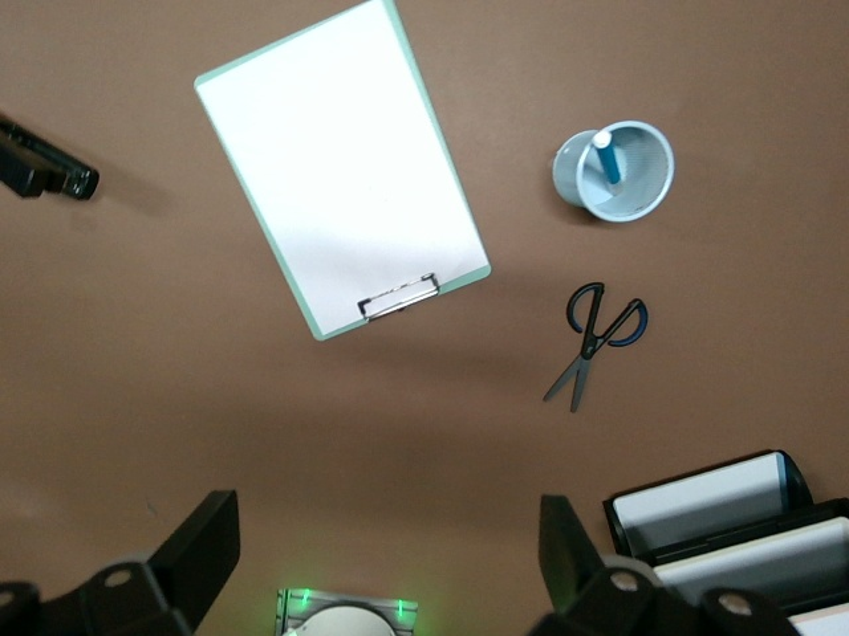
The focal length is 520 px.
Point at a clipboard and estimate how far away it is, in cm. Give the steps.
Position in the image: (323, 118)
Opposite edges: (291, 36), (397, 309)
Size in the image = √((397 − 291)² + (309 − 36)²) = 293 px
Actual size ≈ 30.6 cm
Distance = focal length × actual size / size in the image = 520 × 30.6 / 293 = 54.3 cm
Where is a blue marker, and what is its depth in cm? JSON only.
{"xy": [602, 142], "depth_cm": 44.1}
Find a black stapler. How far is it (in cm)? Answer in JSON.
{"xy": [33, 166], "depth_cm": 47.4}
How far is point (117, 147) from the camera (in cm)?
54.8
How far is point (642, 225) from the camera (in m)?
0.578
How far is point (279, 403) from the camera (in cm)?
63.2
